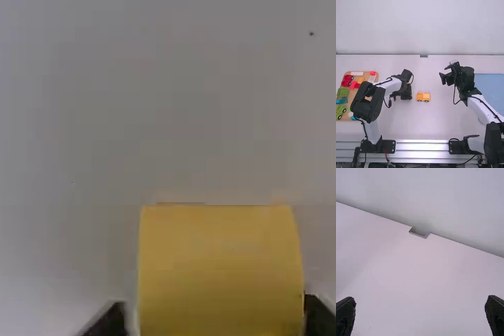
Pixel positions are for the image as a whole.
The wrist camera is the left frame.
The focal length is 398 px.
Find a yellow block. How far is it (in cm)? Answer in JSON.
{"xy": [221, 264], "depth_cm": 7.6}
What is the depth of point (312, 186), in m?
0.087
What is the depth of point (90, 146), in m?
0.078
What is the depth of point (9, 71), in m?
0.069
